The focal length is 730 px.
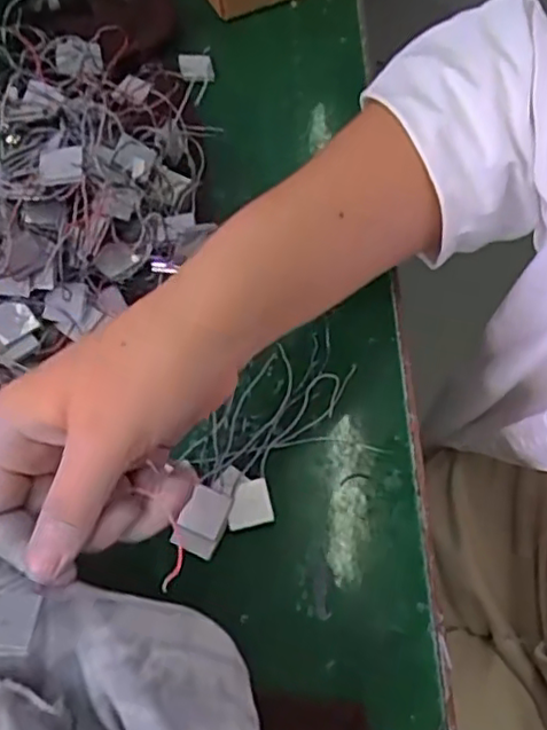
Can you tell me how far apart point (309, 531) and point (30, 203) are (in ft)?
0.687

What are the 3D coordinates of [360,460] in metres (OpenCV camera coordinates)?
(0.042, 0.045, 0.341)

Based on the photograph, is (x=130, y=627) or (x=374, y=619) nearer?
(x=130, y=627)

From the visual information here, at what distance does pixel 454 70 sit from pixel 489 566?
0.304 metres

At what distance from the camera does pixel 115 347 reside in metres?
0.244

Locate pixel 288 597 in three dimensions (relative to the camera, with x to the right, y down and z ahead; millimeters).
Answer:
(7, 100, 314)

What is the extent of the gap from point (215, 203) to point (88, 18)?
158mm

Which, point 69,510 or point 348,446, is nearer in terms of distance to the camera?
point 69,510

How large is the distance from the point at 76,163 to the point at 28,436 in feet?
0.503

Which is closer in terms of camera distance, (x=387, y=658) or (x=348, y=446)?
(x=387, y=658)

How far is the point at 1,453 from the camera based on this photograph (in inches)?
9.84

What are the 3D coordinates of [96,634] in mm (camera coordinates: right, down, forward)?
(-56, 87, 240)

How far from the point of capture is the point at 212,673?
0.814 feet

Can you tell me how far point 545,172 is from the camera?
306mm

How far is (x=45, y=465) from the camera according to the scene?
0.854 ft

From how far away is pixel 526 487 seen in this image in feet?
1.471

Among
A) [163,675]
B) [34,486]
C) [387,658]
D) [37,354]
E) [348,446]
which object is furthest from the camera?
[37,354]

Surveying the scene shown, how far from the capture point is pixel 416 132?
30.9 centimetres

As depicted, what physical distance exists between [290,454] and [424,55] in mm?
196

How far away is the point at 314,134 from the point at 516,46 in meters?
0.154

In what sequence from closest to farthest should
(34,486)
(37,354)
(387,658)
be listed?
(34,486)
(387,658)
(37,354)

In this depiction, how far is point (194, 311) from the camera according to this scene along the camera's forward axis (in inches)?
10.06

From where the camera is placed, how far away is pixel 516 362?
15.62 inches
